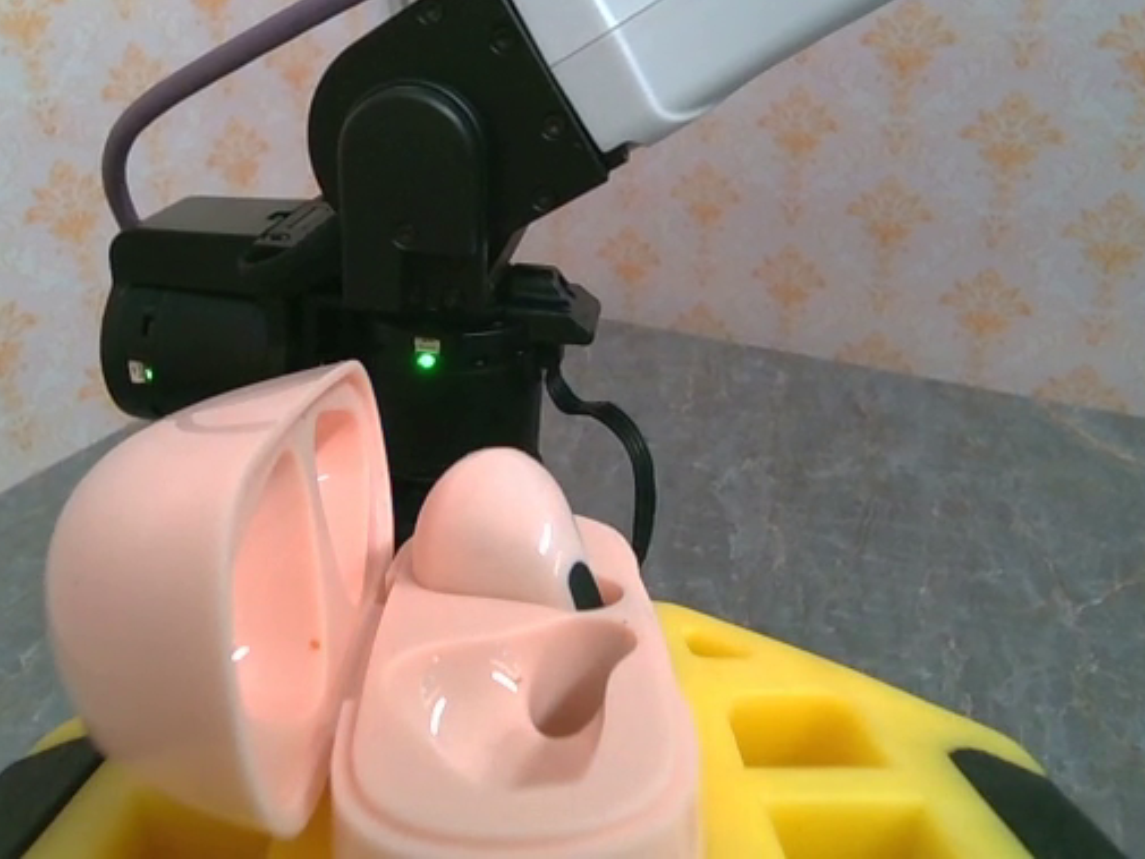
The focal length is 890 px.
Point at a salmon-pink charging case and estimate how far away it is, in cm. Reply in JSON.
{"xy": [171, 653], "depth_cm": 5.0}
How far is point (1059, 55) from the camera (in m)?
0.560
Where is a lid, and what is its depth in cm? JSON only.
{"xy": [221, 554], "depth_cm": 5.1}
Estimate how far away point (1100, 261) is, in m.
0.590
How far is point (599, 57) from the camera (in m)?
0.194
